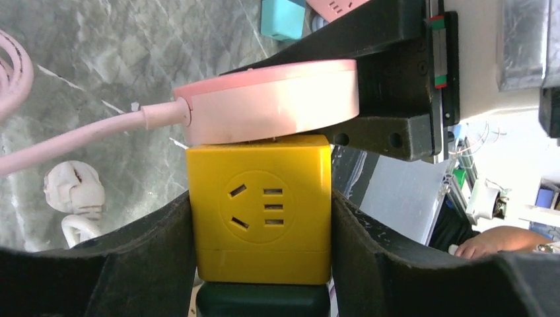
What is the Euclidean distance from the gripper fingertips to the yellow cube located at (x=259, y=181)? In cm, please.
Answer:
3.4 cm
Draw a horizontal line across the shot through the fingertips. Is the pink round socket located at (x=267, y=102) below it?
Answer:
no
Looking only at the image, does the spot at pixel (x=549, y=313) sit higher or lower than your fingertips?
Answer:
lower
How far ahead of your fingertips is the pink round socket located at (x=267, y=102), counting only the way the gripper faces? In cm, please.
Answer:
1.3 cm
